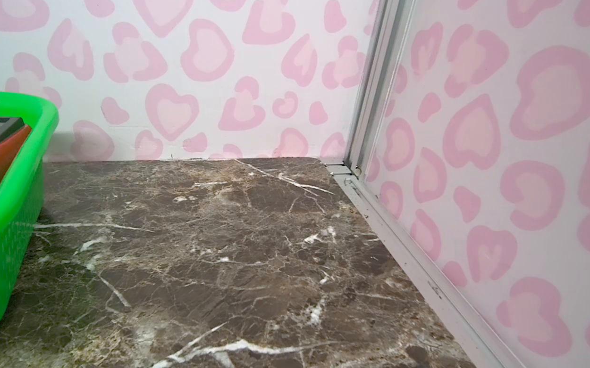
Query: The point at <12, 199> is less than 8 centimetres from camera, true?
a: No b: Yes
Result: a: No
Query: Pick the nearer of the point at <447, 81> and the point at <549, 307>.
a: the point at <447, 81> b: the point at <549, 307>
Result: b: the point at <549, 307>
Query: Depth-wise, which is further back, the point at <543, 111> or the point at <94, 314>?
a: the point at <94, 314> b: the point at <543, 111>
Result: b: the point at <543, 111>
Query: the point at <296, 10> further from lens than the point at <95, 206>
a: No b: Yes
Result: b: Yes
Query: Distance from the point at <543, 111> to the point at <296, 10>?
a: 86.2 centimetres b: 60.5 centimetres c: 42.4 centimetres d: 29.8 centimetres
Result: d: 29.8 centimetres
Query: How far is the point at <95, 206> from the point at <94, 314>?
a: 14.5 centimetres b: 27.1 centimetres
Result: a: 14.5 centimetres
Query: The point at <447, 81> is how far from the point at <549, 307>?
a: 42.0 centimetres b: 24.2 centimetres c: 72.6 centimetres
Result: b: 24.2 centimetres
